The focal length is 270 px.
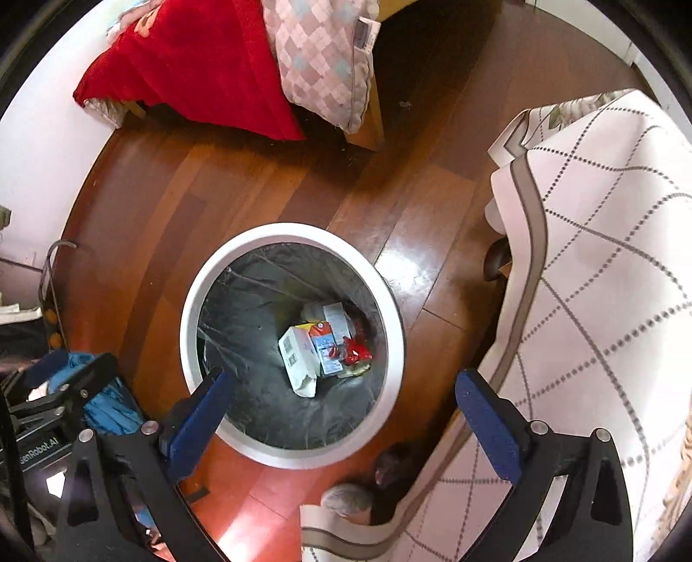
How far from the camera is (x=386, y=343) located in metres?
0.218

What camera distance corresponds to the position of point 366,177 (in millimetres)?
548

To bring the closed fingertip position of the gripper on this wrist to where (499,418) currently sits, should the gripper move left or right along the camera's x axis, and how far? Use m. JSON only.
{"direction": "right", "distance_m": 0.049}

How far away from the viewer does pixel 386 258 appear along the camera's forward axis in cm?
51.4

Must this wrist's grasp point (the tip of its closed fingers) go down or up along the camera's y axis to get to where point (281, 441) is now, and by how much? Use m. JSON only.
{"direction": "down", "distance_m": 0.127}

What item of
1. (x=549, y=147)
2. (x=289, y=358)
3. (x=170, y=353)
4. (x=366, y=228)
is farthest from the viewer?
(x=170, y=353)

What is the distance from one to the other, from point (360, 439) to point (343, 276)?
0.177 m

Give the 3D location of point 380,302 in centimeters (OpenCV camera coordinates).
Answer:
(3.0, 0.7, 22.1)

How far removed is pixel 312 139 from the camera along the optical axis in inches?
23.34

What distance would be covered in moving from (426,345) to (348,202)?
33.1 centimetres

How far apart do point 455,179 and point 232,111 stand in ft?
1.746

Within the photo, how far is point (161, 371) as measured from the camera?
0.588 meters

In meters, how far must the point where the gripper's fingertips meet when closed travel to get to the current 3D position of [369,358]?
0.315

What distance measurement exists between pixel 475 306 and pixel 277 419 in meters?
0.399

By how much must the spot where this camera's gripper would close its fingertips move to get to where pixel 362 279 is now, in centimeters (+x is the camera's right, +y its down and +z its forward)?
(1.4, -4.9, 10.1)

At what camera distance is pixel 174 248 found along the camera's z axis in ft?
2.084

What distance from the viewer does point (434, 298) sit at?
48.7 cm

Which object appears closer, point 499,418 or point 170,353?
point 499,418

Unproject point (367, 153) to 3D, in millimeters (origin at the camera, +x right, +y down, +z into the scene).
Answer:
(53, -324, 557)

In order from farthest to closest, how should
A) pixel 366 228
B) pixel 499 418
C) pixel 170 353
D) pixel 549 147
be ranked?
pixel 170 353 > pixel 366 228 > pixel 549 147 > pixel 499 418

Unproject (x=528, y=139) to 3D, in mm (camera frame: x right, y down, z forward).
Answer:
(251, -211, 254)

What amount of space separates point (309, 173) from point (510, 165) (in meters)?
0.475

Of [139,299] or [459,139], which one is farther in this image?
[139,299]

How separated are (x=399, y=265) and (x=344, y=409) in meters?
0.296

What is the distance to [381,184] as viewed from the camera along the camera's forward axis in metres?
0.539

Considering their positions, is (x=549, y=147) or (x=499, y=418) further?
(x=549, y=147)

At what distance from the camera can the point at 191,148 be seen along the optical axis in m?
0.695
